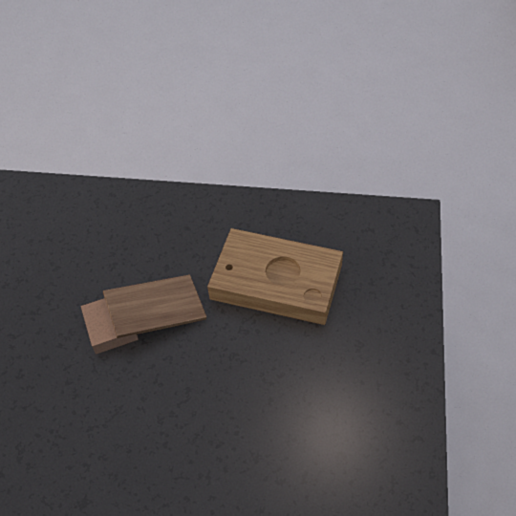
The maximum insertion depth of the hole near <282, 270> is 1.0 cm.
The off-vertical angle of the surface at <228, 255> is 90°.
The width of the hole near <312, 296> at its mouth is 2.6 cm.
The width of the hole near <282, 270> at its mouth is 5.1 cm.
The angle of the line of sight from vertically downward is 36°.
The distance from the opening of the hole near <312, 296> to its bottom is 0.4 cm.
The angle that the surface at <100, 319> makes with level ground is 0°.
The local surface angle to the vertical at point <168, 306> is 77°.
